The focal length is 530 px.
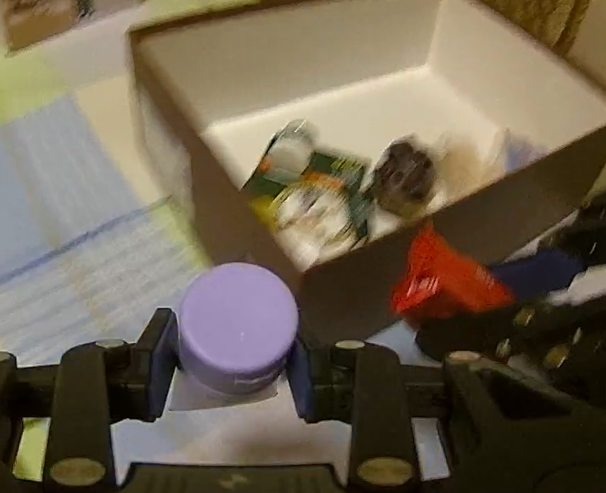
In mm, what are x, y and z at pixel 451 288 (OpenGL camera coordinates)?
(55, -16, -189)

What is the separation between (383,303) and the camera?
319 mm

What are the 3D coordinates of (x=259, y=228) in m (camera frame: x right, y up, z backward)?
(-0.021, 0.009, -0.258)

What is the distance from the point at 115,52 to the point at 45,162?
0.186m

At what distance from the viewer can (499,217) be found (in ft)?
1.094

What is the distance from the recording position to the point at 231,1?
2.083ft

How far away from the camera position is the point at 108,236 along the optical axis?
382mm

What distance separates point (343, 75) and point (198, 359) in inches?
17.96

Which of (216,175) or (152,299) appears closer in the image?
(216,175)

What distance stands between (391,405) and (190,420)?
0.247 m

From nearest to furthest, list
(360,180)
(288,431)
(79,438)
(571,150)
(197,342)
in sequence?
(79,438) → (197,342) → (288,431) → (571,150) → (360,180)

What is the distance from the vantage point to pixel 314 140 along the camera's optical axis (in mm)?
433

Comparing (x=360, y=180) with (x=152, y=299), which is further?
(x=360, y=180)

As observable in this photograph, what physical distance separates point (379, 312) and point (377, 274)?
0.054 meters

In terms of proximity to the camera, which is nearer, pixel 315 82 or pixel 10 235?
pixel 10 235

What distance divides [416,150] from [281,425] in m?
0.243

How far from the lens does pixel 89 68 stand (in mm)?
510

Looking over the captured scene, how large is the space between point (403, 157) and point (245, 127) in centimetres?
15.4

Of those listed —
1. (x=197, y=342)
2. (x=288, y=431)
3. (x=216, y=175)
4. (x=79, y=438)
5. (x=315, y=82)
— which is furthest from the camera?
(x=315, y=82)

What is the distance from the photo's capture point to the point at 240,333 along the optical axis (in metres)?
0.117

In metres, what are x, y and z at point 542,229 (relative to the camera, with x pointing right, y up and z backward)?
(0.213, 0.010, -0.432)

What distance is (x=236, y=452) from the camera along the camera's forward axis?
0.297 m

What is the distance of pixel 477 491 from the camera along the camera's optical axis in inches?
2.38
